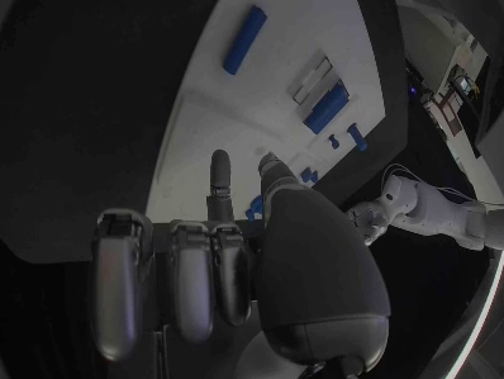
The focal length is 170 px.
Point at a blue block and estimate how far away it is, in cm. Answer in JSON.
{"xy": [328, 105], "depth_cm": 18.5}
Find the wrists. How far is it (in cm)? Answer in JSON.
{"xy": [390, 198], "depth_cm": 37.4}
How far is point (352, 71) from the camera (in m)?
0.185
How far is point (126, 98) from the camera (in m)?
0.123
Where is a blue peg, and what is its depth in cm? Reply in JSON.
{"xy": [245, 39], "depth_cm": 11.5}
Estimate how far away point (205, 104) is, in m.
0.158
